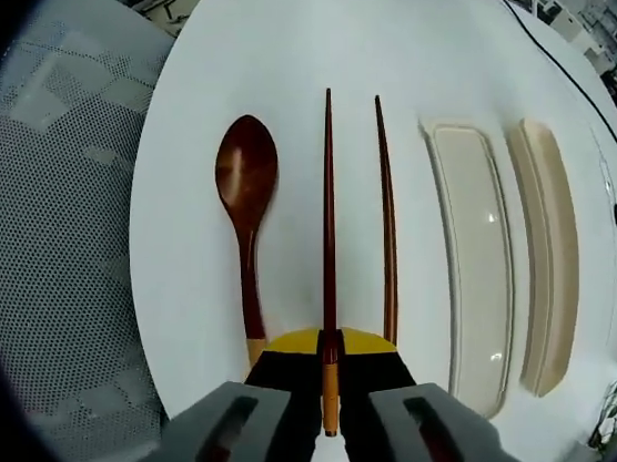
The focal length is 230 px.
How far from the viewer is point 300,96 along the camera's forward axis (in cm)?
14.9

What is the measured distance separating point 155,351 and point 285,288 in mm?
119

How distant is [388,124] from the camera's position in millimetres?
141

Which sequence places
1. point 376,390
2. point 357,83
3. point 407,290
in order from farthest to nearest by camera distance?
1. point 357,83
2. point 407,290
3. point 376,390

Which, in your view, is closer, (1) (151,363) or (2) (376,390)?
(2) (376,390)

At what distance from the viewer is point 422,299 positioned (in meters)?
0.125

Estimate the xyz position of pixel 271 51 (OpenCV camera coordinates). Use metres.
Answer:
(-0.035, -0.156, 0.159)

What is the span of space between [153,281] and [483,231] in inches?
9.11

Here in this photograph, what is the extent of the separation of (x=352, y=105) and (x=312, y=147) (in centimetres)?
4.4

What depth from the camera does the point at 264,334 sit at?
12.6 centimetres

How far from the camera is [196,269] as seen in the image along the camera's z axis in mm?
138

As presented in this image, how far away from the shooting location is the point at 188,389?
0.417ft

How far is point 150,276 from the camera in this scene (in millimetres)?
140

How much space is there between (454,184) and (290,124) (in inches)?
4.62

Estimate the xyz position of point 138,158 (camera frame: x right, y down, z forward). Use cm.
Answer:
(-14.6, -5.9, 15.5)

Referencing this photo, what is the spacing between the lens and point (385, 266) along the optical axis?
5.09 inches

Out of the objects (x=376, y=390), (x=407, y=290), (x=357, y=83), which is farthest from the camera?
(x=357, y=83)

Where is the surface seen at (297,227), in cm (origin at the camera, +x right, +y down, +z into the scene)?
(-0.6, -0.2, 13.6)

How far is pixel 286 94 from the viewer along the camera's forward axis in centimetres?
15.0

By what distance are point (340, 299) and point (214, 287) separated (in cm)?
7.7

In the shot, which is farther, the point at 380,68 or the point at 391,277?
the point at 380,68

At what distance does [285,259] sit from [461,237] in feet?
0.364

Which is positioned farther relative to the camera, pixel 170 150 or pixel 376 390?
pixel 170 150
